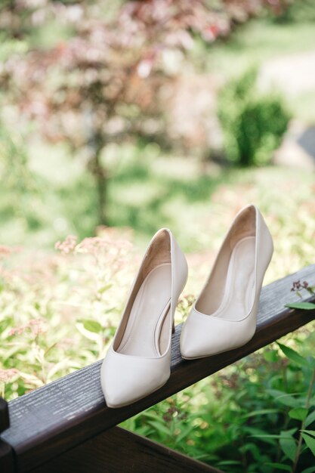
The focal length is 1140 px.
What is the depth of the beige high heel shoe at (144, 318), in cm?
136.2
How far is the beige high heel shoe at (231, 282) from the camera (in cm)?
145.9
